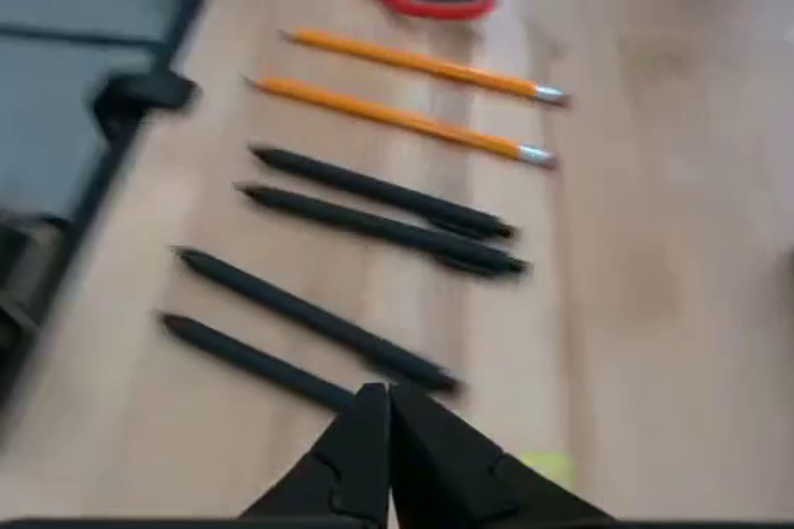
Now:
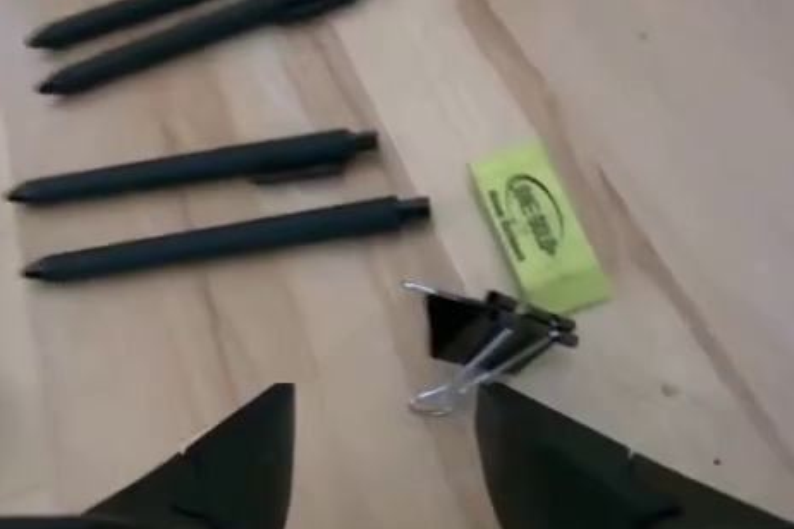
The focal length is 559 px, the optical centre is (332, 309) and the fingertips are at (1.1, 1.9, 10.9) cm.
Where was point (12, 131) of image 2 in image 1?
[201, 202]
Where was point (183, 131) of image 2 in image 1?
[327, 287]
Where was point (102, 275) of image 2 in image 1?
[214, 354]
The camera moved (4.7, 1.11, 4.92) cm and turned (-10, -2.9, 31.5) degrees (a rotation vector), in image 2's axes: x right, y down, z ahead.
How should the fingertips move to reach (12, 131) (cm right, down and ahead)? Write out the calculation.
Match in image 1: (201, 202)
Lens distortion: small
With the camera's turn undone = (201, 202) rotated by (10, 2.9, -31.5) degrees = (161, 184)
Disparity in x = 161 - 12 = 149 px
Pixels from centre = 161 - 332 = -171 px
Depth = (focal length × move right - pixels from centre × move ahead) / disparity = (559 × 4.7 - (-171) × 4.92) / 149 = (2627.3 - (-841.32)) / 149 = 3468.62 / 149 = 23.3 cm
Right of the camera ≈ -13.5 cm
Down from the camera ≈ -7.5 cm
From the fingertips = (right, down, depth) - fingertips = (-13.5, -7.5, 23.3) - (1.1, 1.9, 10.9) = (-14.6, -9.4, 12.4) cm
Between the fingers? no
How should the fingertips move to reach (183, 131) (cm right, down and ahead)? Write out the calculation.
Match in image 1: (327, 287)
Lens distortion: small
With the camera's turn undone = (327, 287) rotated by (10, 2.9, -31.5) degrees = (317, 191)
Disparity in x = 317 - 183 = 134 px
Pixels from centre = 317 - 332 = -15 px
Depth = (focal length × move right - pixels from centre × move ahead) / disparity = (559 × 4.7 - (-15) × 4.92) / 134 = (2627.3 - (-73.8)) / 134 = 2701.1 / 134 = 20.2 cm
Right of the camera = (x - centre x) × depth / focal length = (183 - 332) × 20.2 / 559 = -5.4 cm
Down from the camera = (y - centre y) × depth / focal length = (131 - 309) × 20.2 / 559 = -6.4 cm
From the fingertips = (right, down, depth) - fingertips = (-5.4, -6.4, 20.2) - (1.1, 1.9, 10.9) = (-6.5, -8.3, 9.3) cm
Between the fingers? no
